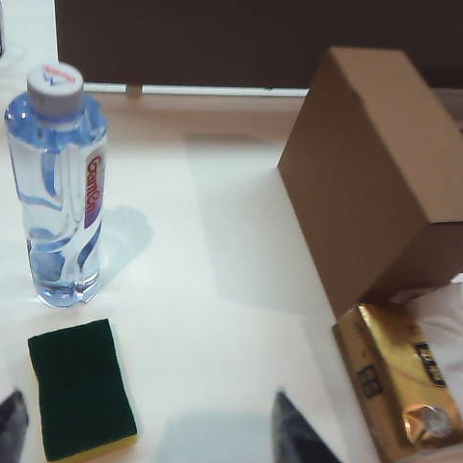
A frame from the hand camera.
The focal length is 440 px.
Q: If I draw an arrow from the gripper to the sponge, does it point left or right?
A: left
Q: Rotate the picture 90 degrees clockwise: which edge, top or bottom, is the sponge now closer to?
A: top
